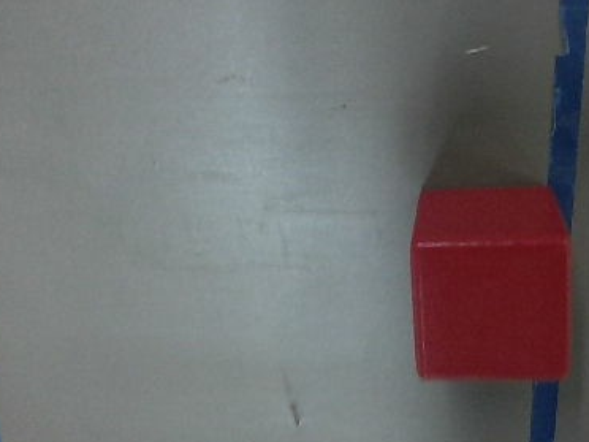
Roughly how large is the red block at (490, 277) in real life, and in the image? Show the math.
Physical span ≈ 6.6 cm
Edge pixels: (489, 190), (493, 378)
Apparent span = √((493 − 489)² + (378 − 190)²) = 188 px
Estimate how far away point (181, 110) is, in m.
0.267
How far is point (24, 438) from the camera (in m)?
0.323
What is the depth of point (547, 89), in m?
0.254
